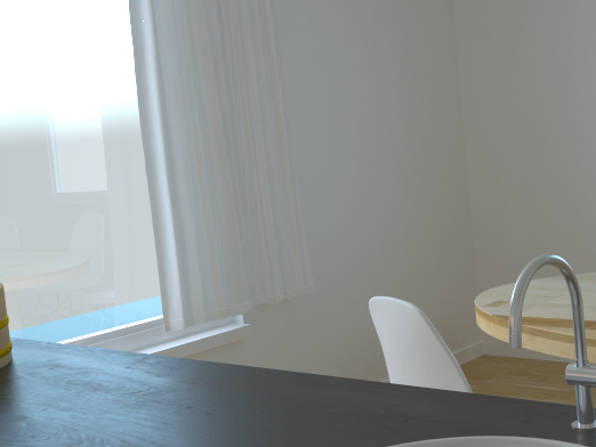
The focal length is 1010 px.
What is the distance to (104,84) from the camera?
3856 millimetres

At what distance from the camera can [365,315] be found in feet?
15.7

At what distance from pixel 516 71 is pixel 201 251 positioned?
209cm

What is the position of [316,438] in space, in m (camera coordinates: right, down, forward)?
(0.02, 0.26, 1.24)

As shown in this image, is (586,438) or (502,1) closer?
(586,438)

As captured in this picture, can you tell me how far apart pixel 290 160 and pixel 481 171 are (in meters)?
1.42

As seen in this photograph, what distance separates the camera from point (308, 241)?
4503mm

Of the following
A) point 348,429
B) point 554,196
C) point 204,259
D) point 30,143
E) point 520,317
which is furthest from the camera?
point 554,196

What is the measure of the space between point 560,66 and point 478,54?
19.2 inches

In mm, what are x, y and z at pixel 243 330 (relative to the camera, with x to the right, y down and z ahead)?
(-217, 433, 4160)

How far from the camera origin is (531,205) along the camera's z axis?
514 cm

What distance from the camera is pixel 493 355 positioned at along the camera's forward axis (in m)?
5.43

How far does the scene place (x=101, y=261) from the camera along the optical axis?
151 inches

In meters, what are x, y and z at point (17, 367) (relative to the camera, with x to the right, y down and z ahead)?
(-0.49, 0.26, 1.86)

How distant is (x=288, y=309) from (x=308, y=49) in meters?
1.16

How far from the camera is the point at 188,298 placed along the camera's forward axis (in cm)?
392

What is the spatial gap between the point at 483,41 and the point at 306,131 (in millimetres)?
1286

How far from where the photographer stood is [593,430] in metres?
1.15

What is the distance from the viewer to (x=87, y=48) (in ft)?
12.5

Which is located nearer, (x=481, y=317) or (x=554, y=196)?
(x=481, y=317)

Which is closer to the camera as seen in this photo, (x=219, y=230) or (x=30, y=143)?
(x=30, y=143)

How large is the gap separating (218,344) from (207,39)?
1.20 m

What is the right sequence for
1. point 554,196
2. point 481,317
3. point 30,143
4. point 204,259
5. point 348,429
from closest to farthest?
point 348,429
point 481,317
point 30,143
point 204,259
point 554,196
